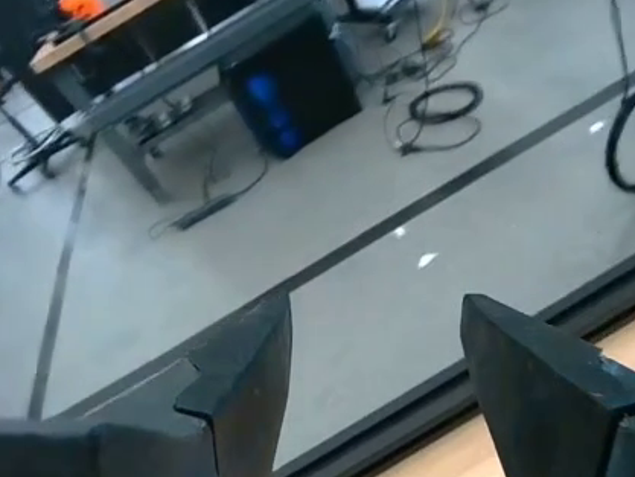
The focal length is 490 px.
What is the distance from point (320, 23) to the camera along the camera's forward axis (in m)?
2.078

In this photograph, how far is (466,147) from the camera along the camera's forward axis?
1786 millimetres

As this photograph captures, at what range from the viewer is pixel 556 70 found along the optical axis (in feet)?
6.139

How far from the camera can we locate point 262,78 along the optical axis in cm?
211.0

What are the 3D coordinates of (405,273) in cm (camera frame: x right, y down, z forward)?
(26.8, 10.6, 149.0)

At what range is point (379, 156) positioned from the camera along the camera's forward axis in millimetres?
1995

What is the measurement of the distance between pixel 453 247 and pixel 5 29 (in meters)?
3.544

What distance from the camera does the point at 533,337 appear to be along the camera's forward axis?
0.080 meters

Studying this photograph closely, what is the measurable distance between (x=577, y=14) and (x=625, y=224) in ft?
4.241

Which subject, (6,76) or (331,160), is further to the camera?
(6,76)

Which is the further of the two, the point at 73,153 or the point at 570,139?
the point at 73,153

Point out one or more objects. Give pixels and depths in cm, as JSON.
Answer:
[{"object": "workbench", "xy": [131, 14], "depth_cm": 211.9}]

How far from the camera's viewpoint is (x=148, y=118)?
9.006ft

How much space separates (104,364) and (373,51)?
6.805ft

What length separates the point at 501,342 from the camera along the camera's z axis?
0.277ft

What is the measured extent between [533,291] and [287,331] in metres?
1.288

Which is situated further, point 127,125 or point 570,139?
point 127,125

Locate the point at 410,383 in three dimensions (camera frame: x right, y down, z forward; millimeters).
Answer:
(234, 363, 1230)
